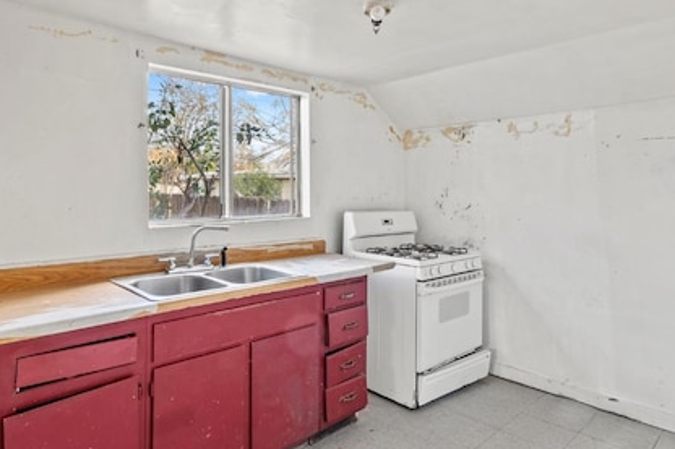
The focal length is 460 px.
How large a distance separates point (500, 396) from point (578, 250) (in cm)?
111

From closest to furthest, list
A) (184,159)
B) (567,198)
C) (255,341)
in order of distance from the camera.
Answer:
(255,341)
(184,159)
(567,198)

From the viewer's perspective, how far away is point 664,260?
9.63 feet

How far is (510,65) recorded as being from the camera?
2.97 metres

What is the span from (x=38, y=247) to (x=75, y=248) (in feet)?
0.56

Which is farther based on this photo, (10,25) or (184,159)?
(184,159)

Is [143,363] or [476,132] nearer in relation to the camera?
[143,363]

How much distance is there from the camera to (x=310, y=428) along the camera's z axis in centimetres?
253

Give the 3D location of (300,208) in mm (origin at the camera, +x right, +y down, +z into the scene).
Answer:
(-283, -131, 3415)

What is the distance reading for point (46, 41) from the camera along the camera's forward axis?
2066 mm

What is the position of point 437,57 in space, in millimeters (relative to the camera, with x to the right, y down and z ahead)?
(624, -1072, 2929)

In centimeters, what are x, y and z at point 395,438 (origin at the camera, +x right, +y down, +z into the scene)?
(31, 118, 273)

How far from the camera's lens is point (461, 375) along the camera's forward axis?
10.9ft

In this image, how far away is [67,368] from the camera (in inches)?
63.5

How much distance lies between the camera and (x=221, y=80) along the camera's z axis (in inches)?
112

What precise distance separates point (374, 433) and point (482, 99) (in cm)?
233

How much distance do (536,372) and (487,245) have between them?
0.93 metres

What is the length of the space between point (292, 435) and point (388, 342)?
0.99 m

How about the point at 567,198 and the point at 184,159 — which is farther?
the point at 567,198

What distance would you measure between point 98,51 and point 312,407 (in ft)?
7.20

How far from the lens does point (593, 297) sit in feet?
10.5

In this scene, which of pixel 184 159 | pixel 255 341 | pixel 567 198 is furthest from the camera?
pixel 567 198

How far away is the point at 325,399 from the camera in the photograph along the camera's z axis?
2.61 meters
